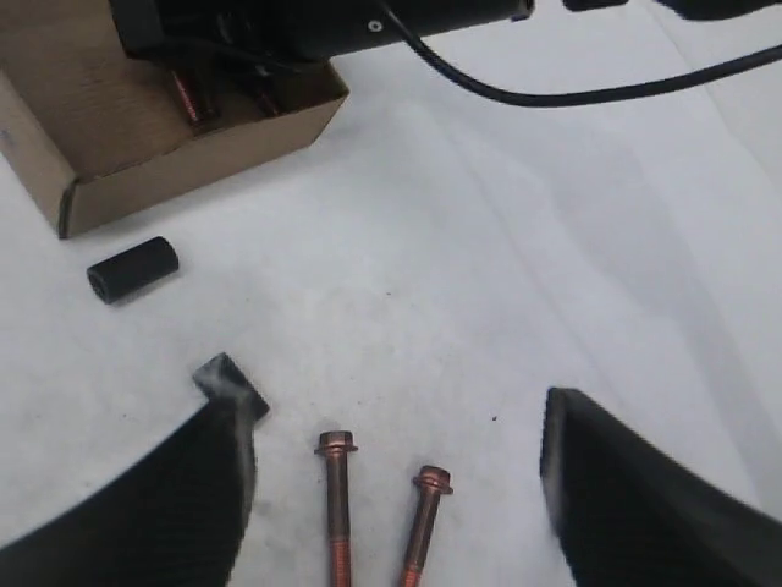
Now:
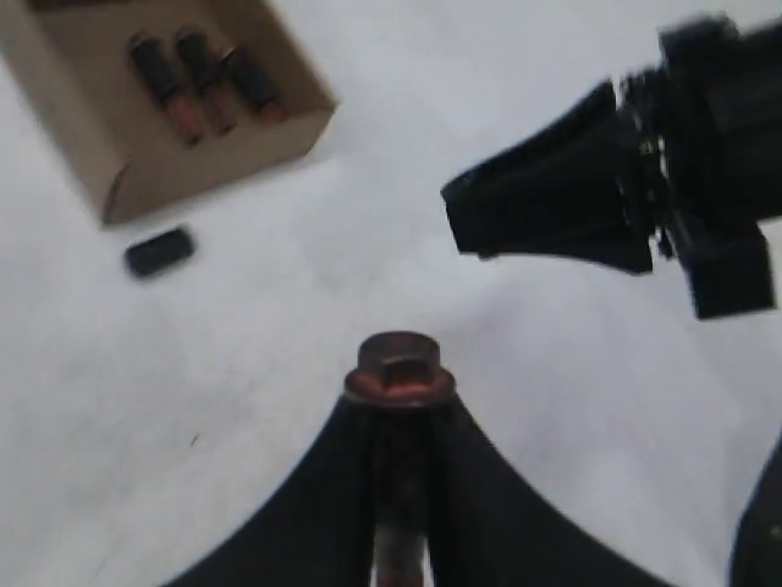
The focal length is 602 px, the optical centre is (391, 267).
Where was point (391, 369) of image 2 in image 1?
moved
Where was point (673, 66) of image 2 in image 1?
moved
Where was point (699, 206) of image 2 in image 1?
moved
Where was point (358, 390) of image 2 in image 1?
on the gripper
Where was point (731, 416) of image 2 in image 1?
out of view
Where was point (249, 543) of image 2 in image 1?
on the gripper
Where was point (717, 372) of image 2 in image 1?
out of view
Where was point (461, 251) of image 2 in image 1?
moved
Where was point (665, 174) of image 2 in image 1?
moved
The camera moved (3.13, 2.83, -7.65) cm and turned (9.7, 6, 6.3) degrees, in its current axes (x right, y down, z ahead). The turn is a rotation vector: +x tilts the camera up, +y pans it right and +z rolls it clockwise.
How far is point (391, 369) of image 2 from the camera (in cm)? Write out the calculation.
In image 1: it moved, so can't triangulate
Estimated depth: about 10.2 cm
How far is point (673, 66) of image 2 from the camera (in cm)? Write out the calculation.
In image 1: it moved, so can't triangulate
Estimated depth: about 22.9 cm
